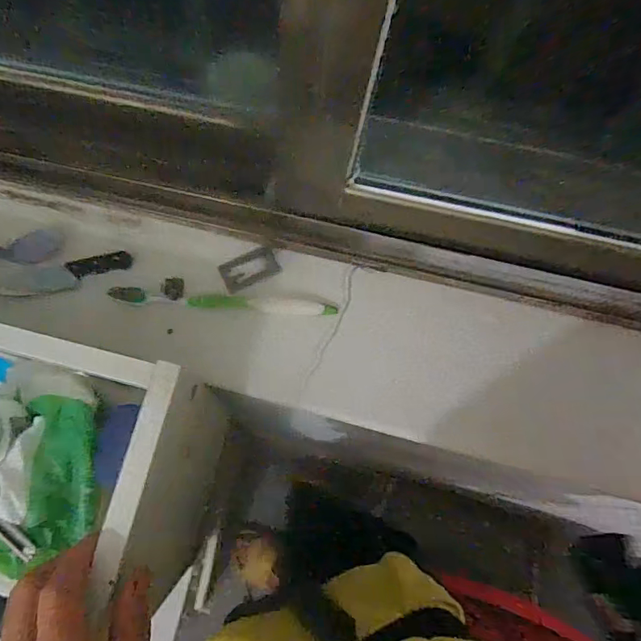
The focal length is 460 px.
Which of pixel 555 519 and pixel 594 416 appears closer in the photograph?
pixel 555 519

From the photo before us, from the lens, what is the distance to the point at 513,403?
39.0 centimetres

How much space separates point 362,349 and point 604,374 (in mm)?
174

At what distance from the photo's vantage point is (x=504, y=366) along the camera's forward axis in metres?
0.393

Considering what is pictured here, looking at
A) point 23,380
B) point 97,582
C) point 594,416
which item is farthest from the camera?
point 594,416

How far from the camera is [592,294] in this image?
1.233 ft

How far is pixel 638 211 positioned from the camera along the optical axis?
0.494 m

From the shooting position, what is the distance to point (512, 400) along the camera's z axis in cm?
39.1

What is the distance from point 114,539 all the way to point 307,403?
0.171 m

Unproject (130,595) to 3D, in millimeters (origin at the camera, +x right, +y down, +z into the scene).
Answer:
(-103, 147, 240)

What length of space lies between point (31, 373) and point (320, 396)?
0.748ft

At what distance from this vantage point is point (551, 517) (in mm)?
341

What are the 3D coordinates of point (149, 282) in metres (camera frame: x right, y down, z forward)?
(-0.143, -0.032, 0.370)

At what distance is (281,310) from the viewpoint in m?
0.379

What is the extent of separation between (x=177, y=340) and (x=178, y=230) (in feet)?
0.326

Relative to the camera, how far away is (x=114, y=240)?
379 mm

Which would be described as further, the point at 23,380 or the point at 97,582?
the point at 23,380

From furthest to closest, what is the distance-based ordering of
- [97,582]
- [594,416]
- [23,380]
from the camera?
[594,416] → [23,380] → [97,582]

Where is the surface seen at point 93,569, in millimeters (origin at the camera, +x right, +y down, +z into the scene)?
(-122, 133, 236)

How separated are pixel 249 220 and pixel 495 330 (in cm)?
22.2

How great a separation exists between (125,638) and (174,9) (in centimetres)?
61.4

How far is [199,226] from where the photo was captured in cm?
39.5
